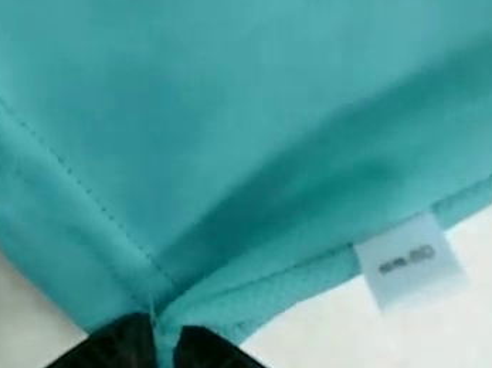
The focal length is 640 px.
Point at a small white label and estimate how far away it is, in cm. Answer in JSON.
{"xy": [407, 266], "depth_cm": 13.5}
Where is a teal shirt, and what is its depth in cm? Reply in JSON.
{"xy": [210, 89], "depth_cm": 11.4}
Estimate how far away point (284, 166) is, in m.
0.12
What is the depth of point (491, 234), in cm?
13.6
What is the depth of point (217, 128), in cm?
11.7
